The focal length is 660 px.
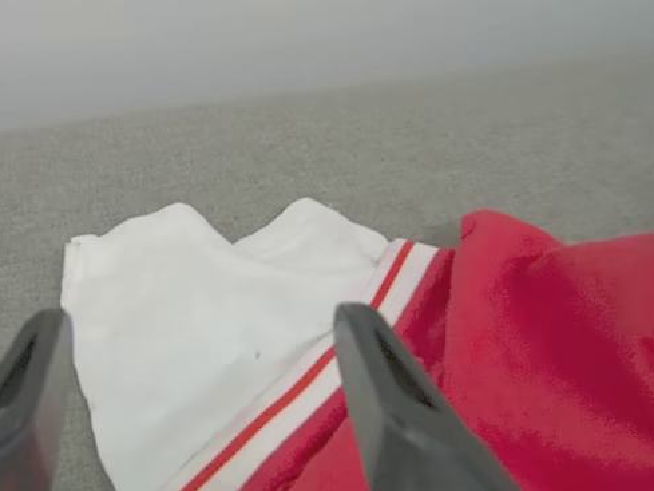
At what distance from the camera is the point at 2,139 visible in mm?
332

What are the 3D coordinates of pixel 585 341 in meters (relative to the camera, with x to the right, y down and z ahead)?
(0.081, 0.031, 0.227)

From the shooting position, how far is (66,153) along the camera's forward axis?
32.9 centimetres

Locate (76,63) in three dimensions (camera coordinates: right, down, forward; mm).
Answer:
(-170, -125, 427)

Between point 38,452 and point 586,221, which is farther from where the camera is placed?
point 586,221

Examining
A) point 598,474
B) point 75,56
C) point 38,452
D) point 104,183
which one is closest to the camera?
point 38,452

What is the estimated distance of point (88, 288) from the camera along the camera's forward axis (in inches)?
10.30

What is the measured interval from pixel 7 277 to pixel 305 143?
168 mm

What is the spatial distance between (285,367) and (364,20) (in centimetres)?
32.3

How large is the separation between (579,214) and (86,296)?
0.766ft

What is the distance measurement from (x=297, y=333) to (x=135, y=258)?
7.5 cm

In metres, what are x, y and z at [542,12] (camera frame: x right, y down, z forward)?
(0.164, -0.180, 0.539)

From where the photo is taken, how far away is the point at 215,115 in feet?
1.199

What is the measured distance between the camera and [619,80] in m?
0.436

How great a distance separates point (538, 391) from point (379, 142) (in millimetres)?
171

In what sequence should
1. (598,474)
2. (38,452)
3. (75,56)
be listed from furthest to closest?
(75,56)
(598,474)
(38,452)

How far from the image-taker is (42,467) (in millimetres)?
79

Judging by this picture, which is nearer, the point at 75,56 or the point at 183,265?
the point at 183,265

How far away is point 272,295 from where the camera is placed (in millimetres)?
264

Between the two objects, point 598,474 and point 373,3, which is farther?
point 373,3

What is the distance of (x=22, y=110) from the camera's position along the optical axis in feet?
1.437

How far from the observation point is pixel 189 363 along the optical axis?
0.245 meters

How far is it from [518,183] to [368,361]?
0.908 ft
